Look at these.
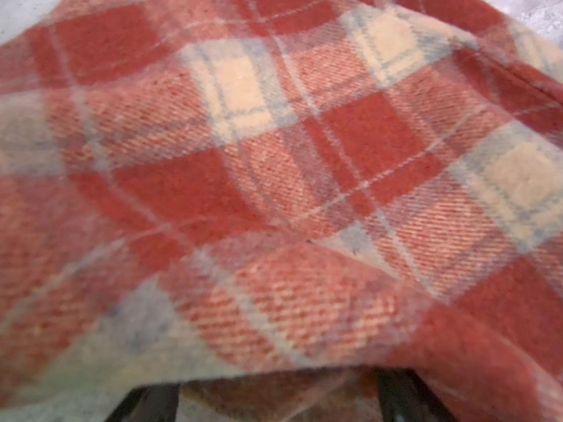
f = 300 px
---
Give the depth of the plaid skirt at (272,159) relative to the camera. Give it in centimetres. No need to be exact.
~13 centimetres
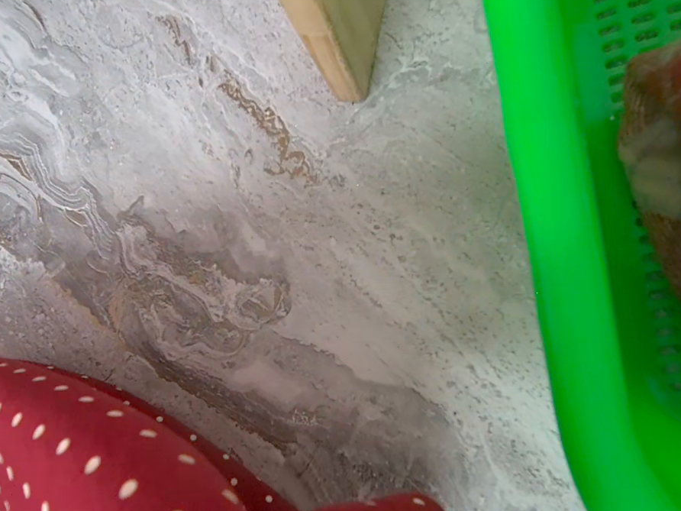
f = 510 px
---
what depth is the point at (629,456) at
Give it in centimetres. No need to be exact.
~13 centimetres
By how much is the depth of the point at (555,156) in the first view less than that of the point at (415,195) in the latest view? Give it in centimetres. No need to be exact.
11 centimetres
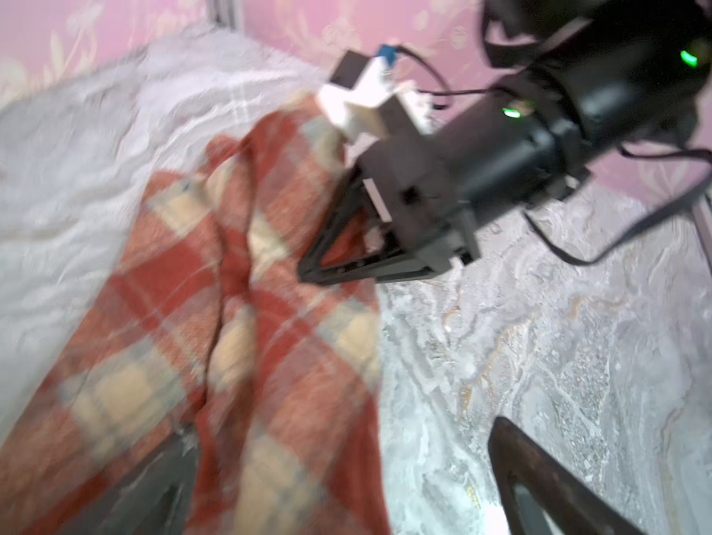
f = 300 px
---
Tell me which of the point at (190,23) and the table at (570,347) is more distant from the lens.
The point at (190,23)
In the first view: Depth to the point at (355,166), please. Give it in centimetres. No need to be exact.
~13 centimetres
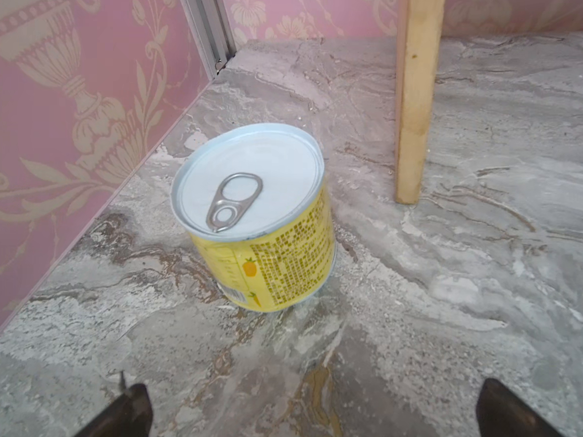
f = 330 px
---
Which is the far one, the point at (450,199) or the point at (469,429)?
The point at (450,199)
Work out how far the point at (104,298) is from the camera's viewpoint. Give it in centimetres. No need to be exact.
~21 centimetres
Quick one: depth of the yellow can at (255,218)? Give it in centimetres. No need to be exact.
~14 centimetres
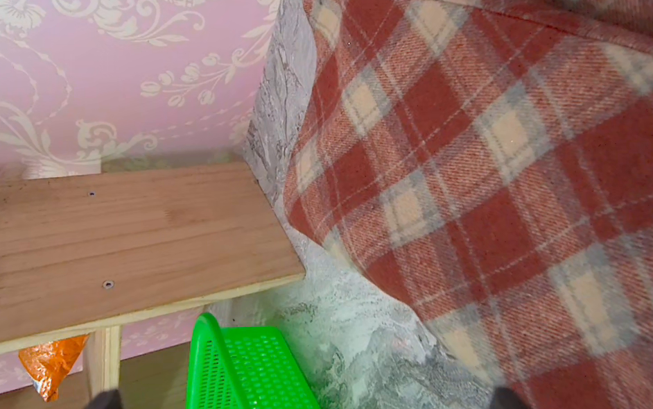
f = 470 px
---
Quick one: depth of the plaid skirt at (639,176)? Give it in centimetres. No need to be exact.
~22 centimetres
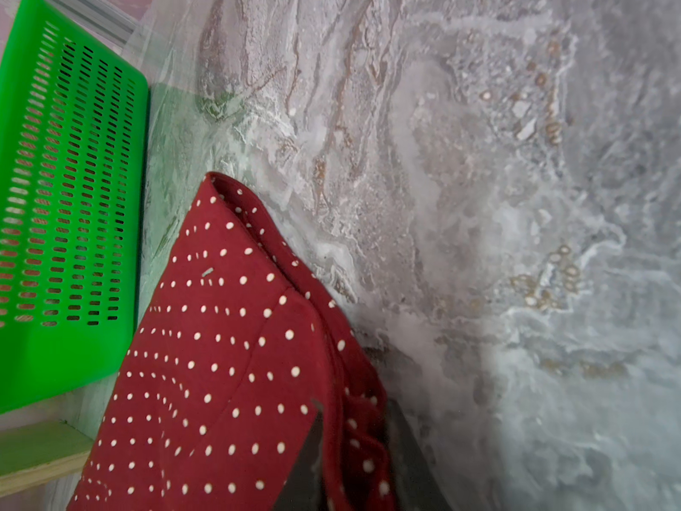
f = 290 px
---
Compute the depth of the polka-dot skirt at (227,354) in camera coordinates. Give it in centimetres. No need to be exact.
~14 centimetres
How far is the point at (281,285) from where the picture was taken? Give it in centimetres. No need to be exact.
~12 centimetres
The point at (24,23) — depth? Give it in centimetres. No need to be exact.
~24 centimetres
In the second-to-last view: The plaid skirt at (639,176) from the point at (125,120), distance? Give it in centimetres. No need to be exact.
~53 centimetres
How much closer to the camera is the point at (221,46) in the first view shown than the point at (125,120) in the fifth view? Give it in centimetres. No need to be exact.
43 centimetres
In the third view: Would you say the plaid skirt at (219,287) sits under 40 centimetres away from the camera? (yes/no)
Yes
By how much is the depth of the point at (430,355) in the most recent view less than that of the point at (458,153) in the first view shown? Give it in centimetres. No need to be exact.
4 centimetres
